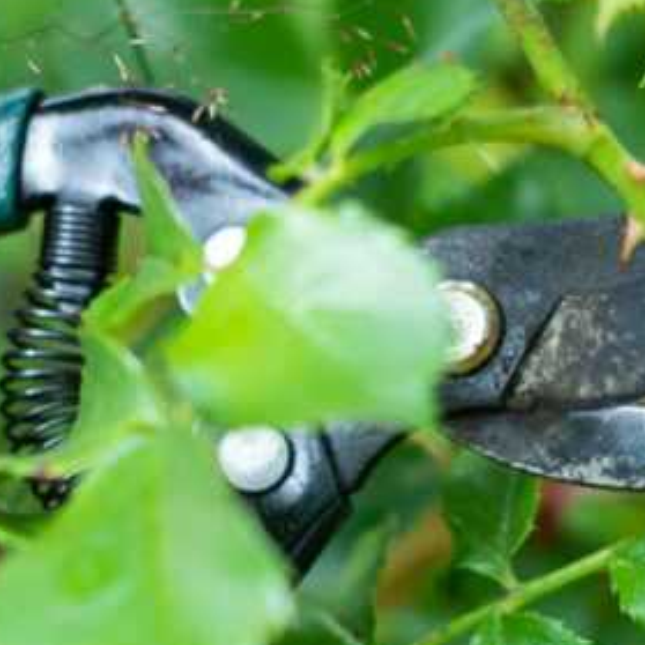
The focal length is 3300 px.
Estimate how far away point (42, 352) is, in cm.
39.0
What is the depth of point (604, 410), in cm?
37.0
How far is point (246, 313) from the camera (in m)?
0.281
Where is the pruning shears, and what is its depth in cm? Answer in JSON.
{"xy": [500, 301], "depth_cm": 37.4}
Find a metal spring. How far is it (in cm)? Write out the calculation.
Position in the image: (54, 334)
Edges: (33, 491), (82, 204)
Size in pixels = √((82 − 33)² + (491 − 204)²) = 291 px
Actual size ≈ 3.4 cm
Depth = focal length × actual size ÷ size in pixels = 3300 × 3.4 ÷ 291 = 38.6 cm
